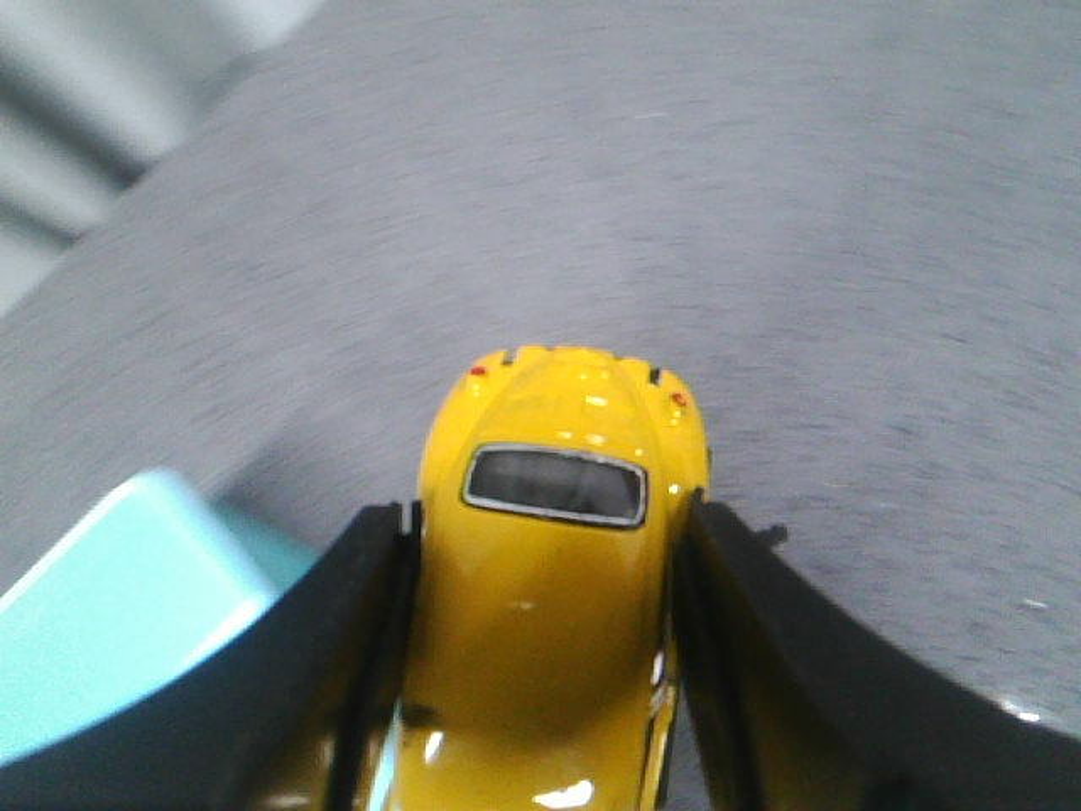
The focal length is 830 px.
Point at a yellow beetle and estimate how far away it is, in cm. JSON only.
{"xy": [558, 560], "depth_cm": 10.8}
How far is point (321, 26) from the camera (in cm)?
45.5
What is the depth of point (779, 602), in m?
0.089
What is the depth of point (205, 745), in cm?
6.5
